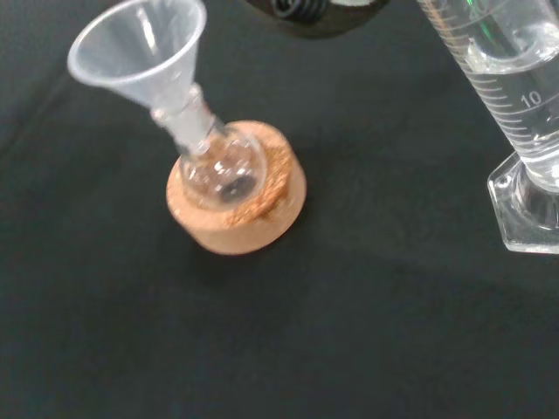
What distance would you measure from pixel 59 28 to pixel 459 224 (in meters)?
0.438

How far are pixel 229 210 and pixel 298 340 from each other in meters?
0.079

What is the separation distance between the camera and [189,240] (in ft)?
1.089

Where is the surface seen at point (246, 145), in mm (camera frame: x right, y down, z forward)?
(-19, -36, 293)

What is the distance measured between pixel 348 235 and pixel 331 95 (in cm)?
11.1

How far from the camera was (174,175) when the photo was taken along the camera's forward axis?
31.6 centimetres

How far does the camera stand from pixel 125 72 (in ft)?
0.823

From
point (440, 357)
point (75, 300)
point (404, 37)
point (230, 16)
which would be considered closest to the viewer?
point (440, 357)

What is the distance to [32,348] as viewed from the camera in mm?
325

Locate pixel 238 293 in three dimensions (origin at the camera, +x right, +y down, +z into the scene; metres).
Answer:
(-0.025, 0.047, 0.300)

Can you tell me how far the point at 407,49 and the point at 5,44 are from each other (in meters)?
0.414

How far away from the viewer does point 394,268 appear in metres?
0.279

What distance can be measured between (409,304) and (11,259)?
272mm

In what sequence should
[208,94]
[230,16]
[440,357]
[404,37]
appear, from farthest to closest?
[230,16] → [208,94] → [404,37] → [440,357]

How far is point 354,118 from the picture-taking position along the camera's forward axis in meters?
0.343

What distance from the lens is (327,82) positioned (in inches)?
14.52

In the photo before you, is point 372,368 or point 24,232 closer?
point 372,368

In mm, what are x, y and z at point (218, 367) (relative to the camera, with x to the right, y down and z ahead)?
(-33, 83, 280)

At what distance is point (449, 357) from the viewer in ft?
0.810

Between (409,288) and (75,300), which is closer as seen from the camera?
(409,288)

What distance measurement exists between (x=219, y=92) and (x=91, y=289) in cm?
16.9

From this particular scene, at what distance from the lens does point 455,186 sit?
0.962 feet

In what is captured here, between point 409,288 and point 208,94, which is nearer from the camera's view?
point 409,288
